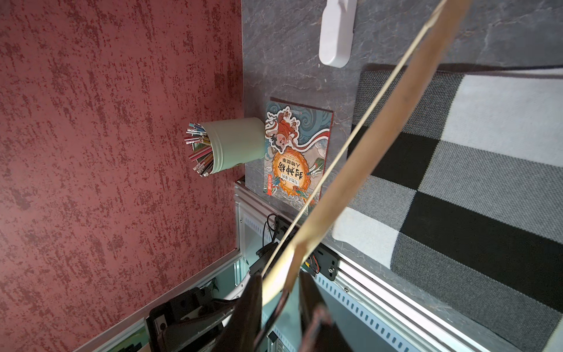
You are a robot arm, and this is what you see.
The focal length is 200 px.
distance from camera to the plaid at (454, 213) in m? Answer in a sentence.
I'd say 0.272 m.
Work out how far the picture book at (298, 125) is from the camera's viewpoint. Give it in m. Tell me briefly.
About 0.422 m.
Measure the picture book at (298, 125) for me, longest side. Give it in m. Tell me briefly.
0.226 m end to end.
